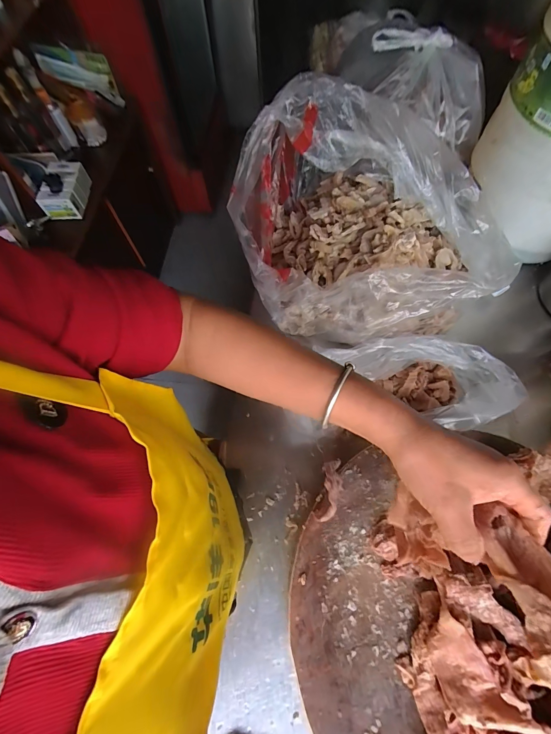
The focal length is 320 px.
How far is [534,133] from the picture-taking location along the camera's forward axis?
0.508 meters

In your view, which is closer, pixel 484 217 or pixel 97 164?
pixel 484 217

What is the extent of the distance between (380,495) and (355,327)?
0.279 m

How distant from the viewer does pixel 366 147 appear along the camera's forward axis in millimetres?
569

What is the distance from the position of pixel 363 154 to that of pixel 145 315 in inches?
20.94

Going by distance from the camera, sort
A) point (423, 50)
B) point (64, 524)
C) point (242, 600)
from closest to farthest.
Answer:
point (64, 524) < point (242, 600) < point (423, 50)

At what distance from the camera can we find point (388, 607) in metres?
0.404

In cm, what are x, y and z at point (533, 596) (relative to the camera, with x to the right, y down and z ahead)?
(16.2, 14.4, 20.3)

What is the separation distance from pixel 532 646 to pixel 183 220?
1.960 m

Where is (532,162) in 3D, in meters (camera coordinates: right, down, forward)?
(0.415, -0.330, 0.522)

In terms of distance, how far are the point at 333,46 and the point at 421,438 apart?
1246 millimetres

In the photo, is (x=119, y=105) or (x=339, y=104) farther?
(x=119, y=105)

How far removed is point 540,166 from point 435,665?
28.10 inches

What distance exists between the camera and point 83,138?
3.555 ft

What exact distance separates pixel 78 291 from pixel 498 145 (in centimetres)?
71.6

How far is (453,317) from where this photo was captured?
594mm

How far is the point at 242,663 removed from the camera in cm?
44.6

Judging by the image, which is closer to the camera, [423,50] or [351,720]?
[351,720]

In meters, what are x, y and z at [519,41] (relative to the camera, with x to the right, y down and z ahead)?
(0.547, -0.730, 0.726)

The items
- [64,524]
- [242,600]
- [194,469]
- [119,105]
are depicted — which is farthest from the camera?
[119,105]

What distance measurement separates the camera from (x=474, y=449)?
22.9cm

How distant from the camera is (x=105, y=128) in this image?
110.3cm

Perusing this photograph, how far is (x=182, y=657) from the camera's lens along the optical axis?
0.674 ft
